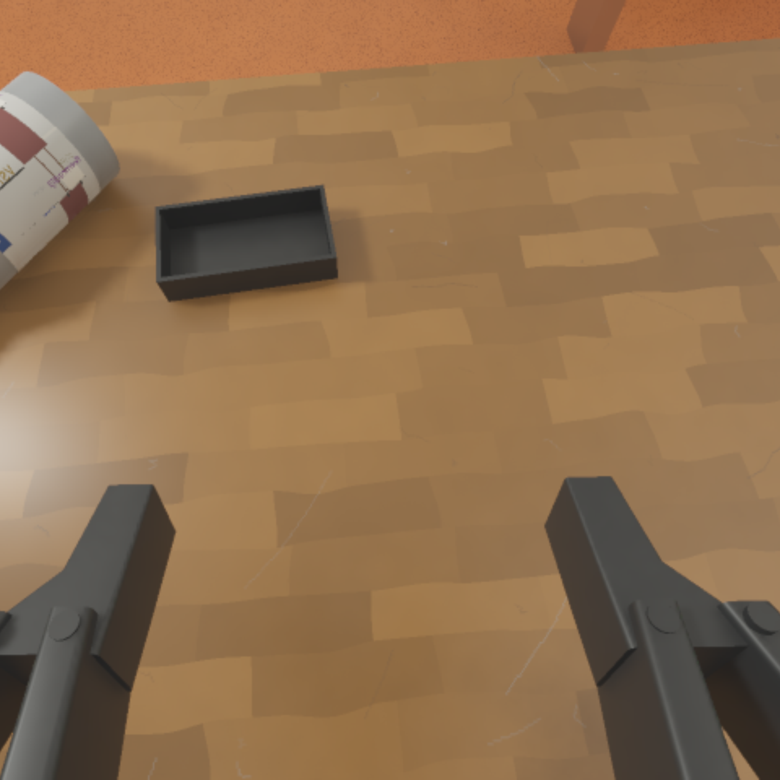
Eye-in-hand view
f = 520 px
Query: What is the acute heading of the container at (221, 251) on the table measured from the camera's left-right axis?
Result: approximately 11°
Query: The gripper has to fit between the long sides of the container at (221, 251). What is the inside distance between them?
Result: approximately 39 millimetres
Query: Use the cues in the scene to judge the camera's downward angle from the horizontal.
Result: approximately 68°
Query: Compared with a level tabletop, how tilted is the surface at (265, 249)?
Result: approximately 0°
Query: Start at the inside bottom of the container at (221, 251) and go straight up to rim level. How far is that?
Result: approximately 14 millimetres
